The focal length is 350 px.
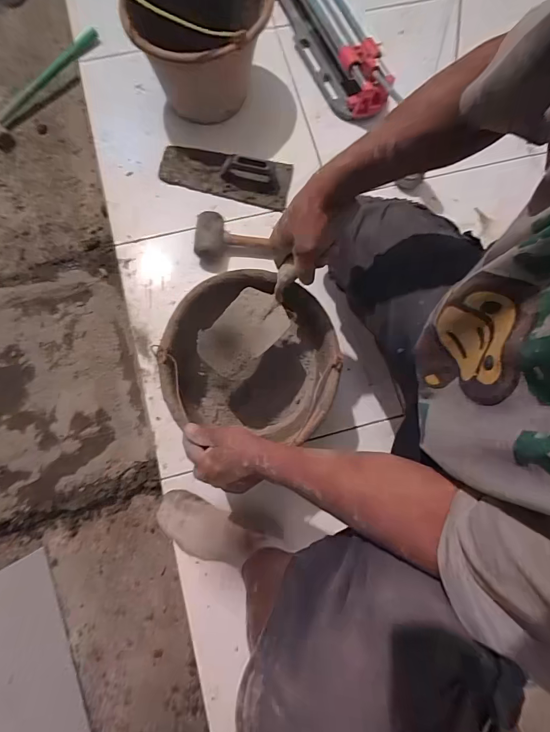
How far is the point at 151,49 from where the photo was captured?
23.03 inches

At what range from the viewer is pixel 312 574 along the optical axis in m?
0.359

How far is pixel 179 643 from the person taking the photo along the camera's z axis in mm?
673

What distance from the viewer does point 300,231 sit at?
16.10 inches

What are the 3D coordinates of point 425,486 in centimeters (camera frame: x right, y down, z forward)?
(13.2, 10.6, 33.3)

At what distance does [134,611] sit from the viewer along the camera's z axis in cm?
67.3

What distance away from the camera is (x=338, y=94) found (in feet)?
2.687

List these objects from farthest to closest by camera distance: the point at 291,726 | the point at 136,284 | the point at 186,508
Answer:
the point at 136,284 > the point at 186,508 > the point at 291,726

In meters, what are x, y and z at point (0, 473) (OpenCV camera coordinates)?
(-0.523, 0.201, 0.634)

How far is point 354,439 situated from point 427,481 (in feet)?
1.237

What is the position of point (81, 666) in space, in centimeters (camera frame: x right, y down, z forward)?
(-35.8, 54.4, 64.2)

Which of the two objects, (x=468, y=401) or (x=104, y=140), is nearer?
(x=468, y=401)

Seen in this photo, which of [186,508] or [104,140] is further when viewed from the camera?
[104,140]

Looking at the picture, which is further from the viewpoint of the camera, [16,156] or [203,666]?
[16,156]

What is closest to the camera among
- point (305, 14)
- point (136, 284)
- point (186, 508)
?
point (186, 508)

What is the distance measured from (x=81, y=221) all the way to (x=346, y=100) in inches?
26.13

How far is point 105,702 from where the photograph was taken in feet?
2.098

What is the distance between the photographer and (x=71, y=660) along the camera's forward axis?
2.086ft

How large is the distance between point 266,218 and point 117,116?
0.423 metres

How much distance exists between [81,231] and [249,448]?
669mm

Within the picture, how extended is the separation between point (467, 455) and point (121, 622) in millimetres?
713

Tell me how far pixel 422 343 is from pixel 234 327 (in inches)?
9.86

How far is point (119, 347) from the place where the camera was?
2.292 feet
